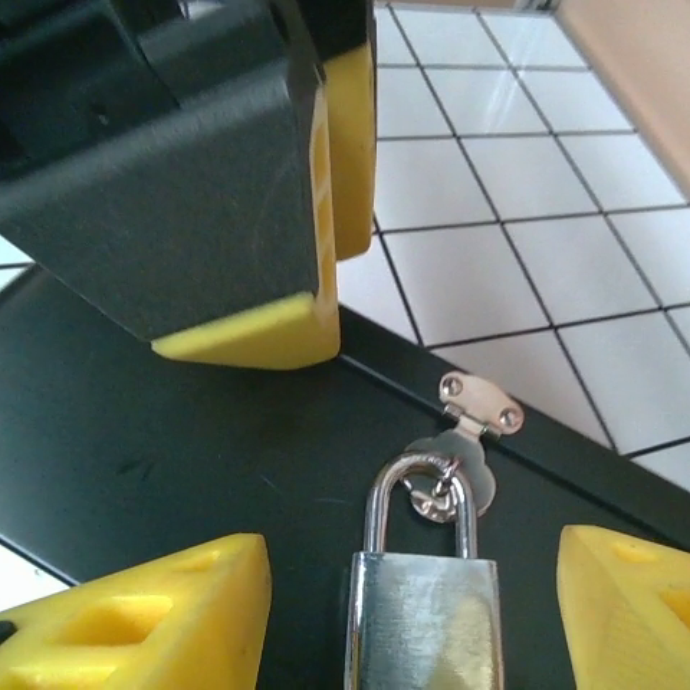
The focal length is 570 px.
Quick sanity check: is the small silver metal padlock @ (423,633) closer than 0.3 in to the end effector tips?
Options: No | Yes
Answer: No
